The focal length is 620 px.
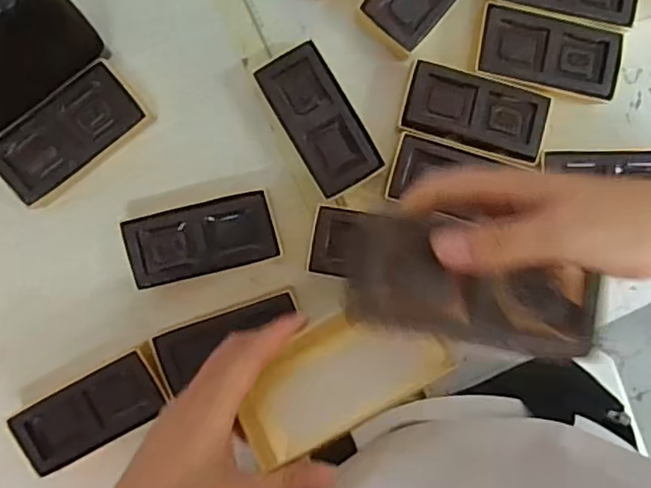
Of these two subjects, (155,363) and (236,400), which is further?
(155,363)

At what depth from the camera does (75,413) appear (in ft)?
1.61

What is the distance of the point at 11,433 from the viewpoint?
0.49m

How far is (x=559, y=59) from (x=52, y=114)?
1.279 feet

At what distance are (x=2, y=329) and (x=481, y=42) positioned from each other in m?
0.44

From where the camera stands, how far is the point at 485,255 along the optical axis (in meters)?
0.25

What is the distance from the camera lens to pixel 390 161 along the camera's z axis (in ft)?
1.58

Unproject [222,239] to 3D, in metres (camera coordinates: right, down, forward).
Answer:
(-0.079, -0.004, 0.485)

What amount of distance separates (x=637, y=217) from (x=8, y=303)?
1.517 feet

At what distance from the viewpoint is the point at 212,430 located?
0.991 feet

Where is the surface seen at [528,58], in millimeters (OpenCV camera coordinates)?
(161, -147, 477)

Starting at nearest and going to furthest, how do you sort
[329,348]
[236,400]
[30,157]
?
[236,400] → [329,348] → [30,157]

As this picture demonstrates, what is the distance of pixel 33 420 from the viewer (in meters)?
0.49

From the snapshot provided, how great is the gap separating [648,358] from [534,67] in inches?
40.47

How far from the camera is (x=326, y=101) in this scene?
0.48 metres

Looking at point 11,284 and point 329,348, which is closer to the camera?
point 329,348

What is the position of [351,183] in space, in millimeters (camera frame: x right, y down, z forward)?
(21, -48, 480)

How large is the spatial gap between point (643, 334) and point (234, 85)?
113.1 centimetres

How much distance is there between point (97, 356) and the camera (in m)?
0.52

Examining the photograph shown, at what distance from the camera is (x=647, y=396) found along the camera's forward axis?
4.212 ft

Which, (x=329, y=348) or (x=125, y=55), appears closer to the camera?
(x=329, y=348)

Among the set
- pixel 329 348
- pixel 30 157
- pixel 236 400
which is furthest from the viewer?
pixel 30 157

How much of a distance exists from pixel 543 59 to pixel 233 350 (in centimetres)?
33.3
